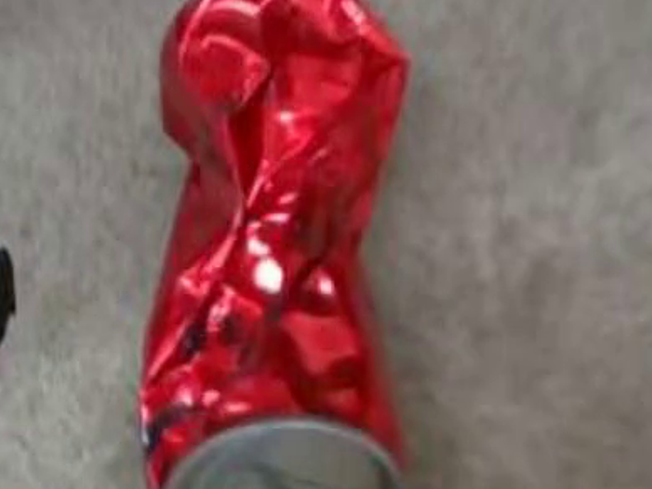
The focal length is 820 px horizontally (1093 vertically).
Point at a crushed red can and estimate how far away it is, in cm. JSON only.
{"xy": [273, 442], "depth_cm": 17.6}
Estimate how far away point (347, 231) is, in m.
0.208
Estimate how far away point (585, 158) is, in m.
0.222
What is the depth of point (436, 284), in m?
0.220
